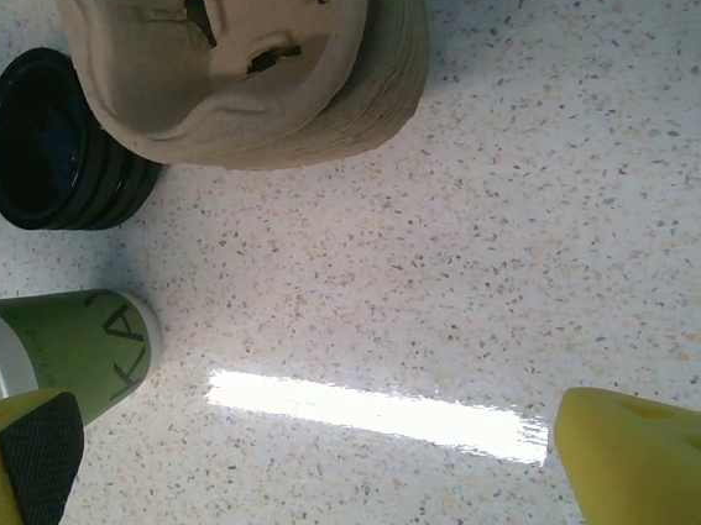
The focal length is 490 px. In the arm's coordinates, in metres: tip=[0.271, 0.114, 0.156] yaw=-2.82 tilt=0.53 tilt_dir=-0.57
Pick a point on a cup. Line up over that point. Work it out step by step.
Cup: pixel (89, 342)
Going straight down, the gripper lands at: (421, 289)
Offset right in the image ≈ -0.150 m
Offset up in the image ≈ -0.024 m
Image right, in the arm's axes = (cos(yaw), sin(yaw)) = (cos(-2.82), sin(-2.82)) = (-0.949, -0.316)
Image up, in the arm's axes = (-sin(yaw), cos(yaw)) = (0.316, -0.949)
Move = offset right · image right + offset up · image up = -0.150 · (-0.949, -0.316) + (-0.024) · (0.316, -0.949) = (0.135, 0.070) m
Goal = tip + move = (0.271, 0.114) + (0.135, 0.070) = (0.406, 0.184) m
Distance to move = √(0.135² + 0.070²) = 0.152 m
Lined up already (within 0.02 m)? 0.152 ≥ 0.02, so no
